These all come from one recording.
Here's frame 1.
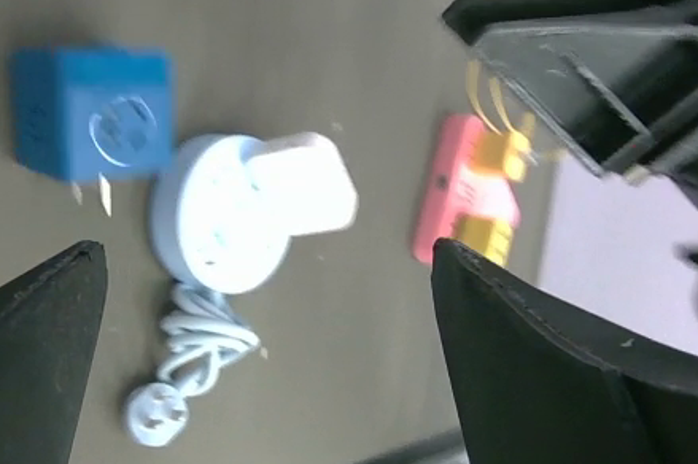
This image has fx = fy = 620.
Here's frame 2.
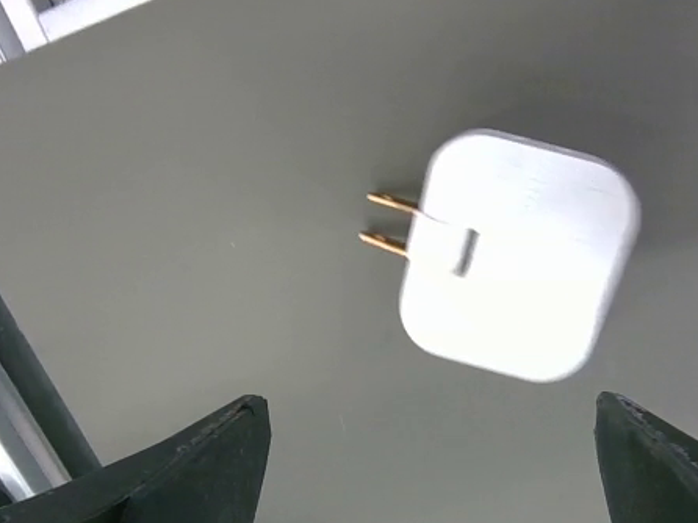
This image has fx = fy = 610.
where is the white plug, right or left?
right

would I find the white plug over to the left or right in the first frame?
left

